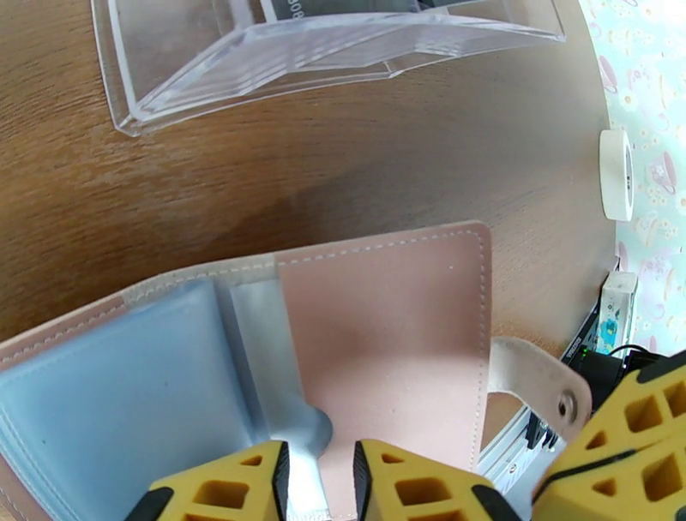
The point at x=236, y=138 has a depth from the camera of 9 centimeters.
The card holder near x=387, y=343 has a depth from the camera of 9 centimeters.
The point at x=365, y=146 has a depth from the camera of 11 centimeters.
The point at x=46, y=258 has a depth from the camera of 6 centimeters.
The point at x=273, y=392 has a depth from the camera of 9 centimeters.
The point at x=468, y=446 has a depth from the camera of 11 centimeters.
